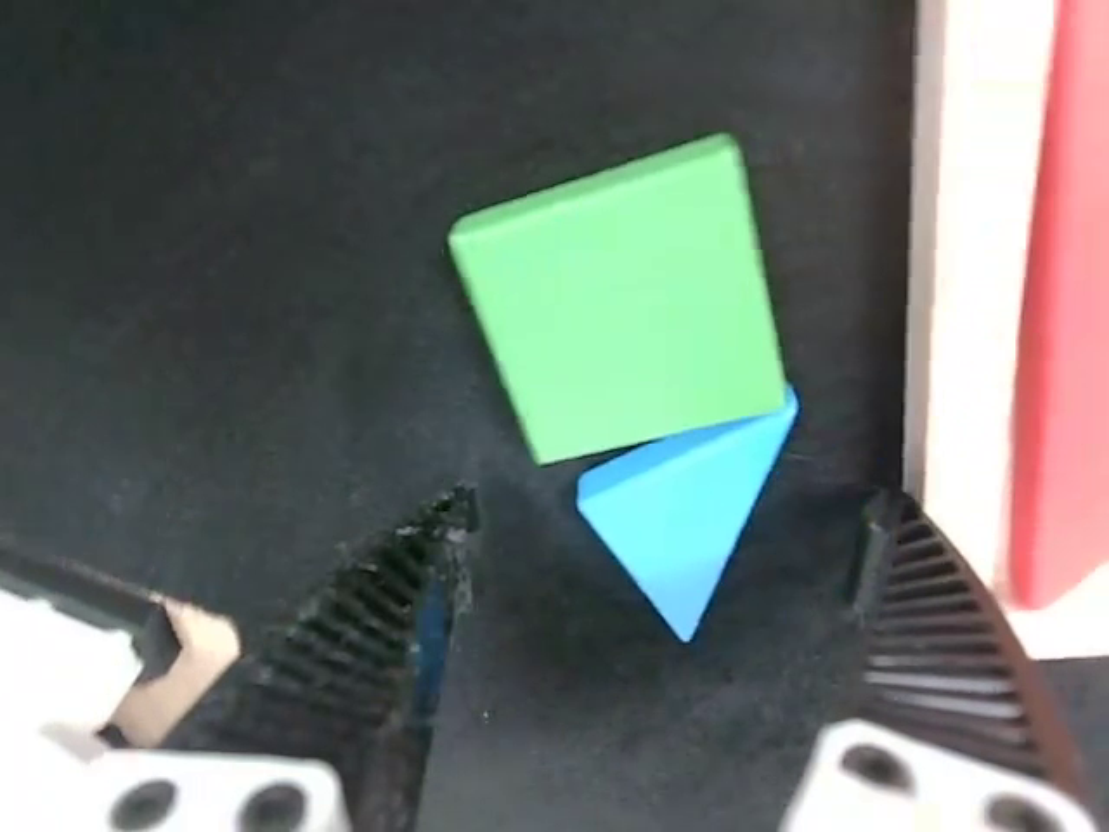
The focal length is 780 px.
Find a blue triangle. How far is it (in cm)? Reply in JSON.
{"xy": [667, 503], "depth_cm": 11.9}
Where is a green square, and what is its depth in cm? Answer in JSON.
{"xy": [614, 285], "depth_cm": 9.8}
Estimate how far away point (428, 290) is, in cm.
11.2
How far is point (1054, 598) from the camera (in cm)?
11.9
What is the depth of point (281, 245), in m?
0.110
